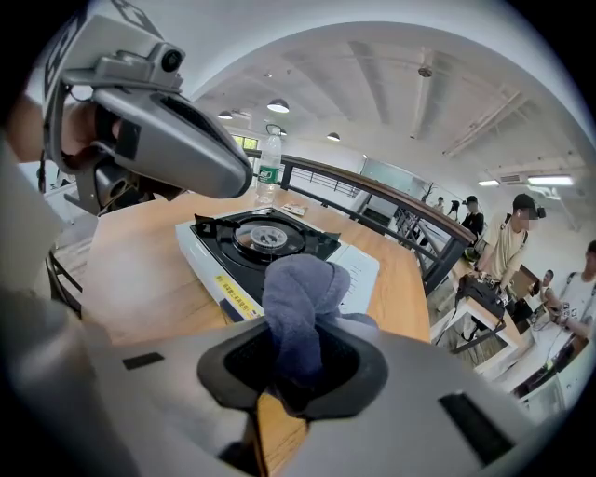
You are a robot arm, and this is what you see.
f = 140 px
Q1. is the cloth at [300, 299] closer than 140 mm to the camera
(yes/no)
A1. yes

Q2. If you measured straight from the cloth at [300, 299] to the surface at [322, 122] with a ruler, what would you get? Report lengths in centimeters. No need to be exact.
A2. about 703 cm

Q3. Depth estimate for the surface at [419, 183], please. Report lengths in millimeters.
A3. about 4419 mm

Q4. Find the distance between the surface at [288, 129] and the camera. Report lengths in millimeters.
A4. about 5444 mm

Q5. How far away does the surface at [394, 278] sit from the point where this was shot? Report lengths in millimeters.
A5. about 382 mm

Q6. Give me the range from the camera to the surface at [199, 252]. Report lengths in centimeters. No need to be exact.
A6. about 18 cm

